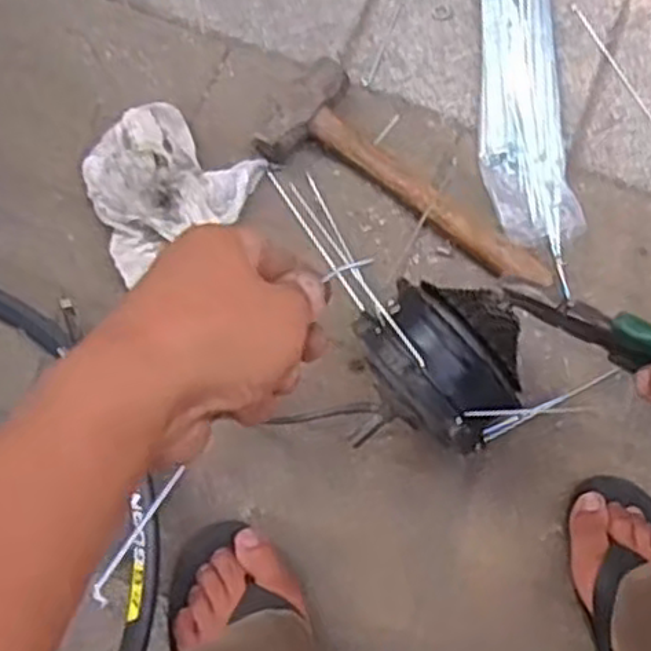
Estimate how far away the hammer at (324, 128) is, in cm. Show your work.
Edge pixels: (258, 131), (552, 282)
Physical size across the line of sight ≈ 31.4 cm
Size in pixels = √((552 − 258)² + (282 − 131)²) = 331 px
Focal length ≈ 870 px
Distance from the camera = focal length × physical size ÷ size in pixels = 870 × 31.4 ÷ 331 = 82.5 cm
